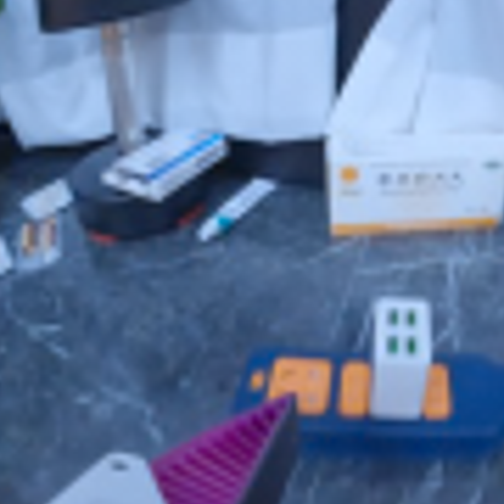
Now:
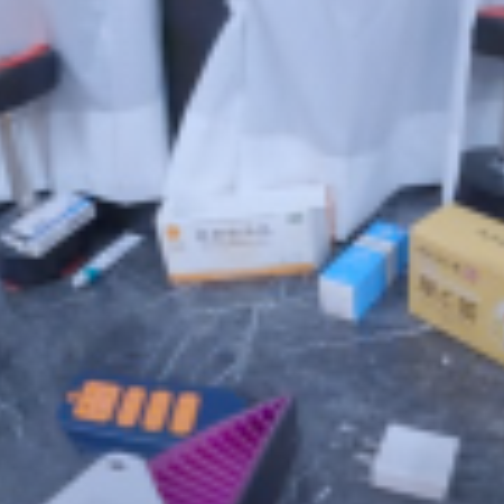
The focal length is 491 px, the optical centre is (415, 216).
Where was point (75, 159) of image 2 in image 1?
[197, 91]
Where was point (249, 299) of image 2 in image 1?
[436, 254]
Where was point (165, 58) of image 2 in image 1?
out of view
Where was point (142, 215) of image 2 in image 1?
[282, 159]
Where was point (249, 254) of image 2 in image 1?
[432, 204]
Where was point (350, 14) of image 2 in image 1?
out of view
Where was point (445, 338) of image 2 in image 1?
out of view
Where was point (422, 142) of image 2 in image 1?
out of view
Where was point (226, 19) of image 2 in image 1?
out of view
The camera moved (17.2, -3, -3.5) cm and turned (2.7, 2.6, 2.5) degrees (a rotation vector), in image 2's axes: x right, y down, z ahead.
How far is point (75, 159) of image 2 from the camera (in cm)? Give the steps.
In image 1: (197, 91)
Lens distortion: too large to triangulate
Depth by eye ~ 51.7 cm
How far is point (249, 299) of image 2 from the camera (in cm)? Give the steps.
In image 1: (436, 254)
Lens distortion: too large to triangulate
Depth by eye ~ 48.2 cm
